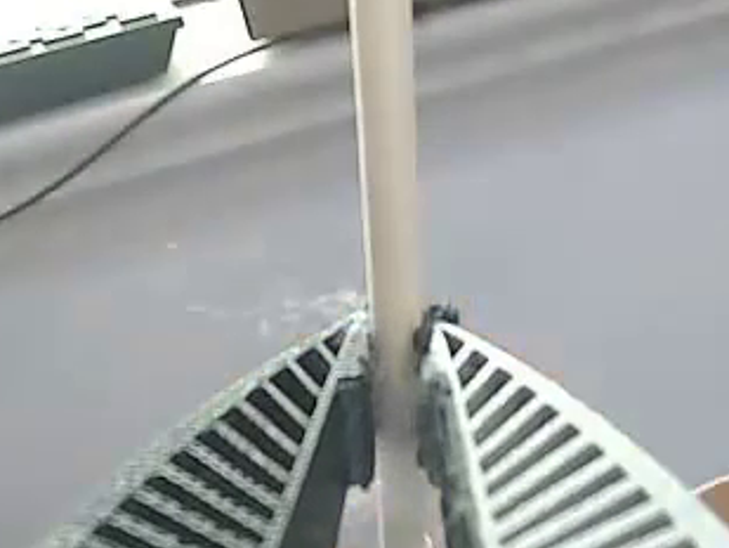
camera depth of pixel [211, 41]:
16in
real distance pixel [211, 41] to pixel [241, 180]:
2in
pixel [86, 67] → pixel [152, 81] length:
1in
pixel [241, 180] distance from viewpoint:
17in
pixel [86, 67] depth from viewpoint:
15in
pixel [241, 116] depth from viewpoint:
15in
